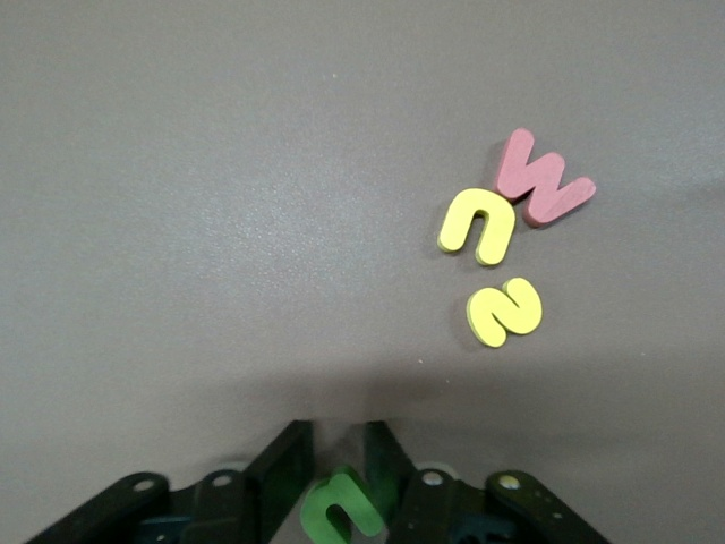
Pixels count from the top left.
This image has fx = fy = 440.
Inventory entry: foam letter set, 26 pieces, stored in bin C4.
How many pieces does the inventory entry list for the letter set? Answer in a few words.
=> 26 pieces
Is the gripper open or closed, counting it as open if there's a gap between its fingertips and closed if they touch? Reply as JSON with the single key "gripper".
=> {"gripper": "open"}
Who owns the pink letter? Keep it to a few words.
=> Can't tell from the photo
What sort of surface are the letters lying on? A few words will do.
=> A plain, smooth grey surface
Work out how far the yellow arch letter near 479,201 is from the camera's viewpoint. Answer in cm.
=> 15.3cm
